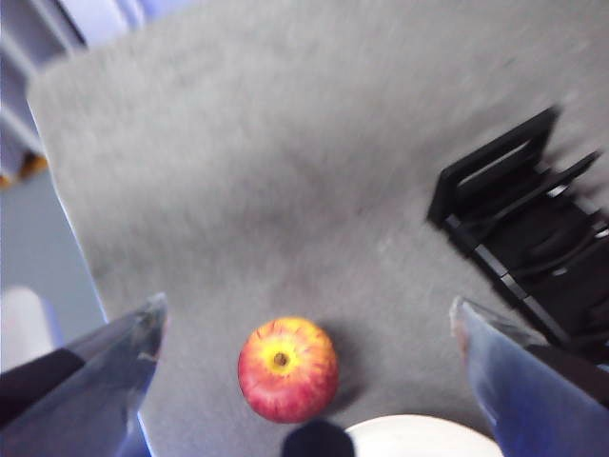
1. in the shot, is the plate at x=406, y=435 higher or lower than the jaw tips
In the shot, the plate at x=406, y=435 appears lower than the jaw tips.
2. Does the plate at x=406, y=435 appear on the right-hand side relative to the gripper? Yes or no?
Yes
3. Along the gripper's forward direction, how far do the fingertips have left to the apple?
The apple is 0.116 metres ahead.
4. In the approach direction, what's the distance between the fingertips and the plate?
Roughly 0.109 metres.
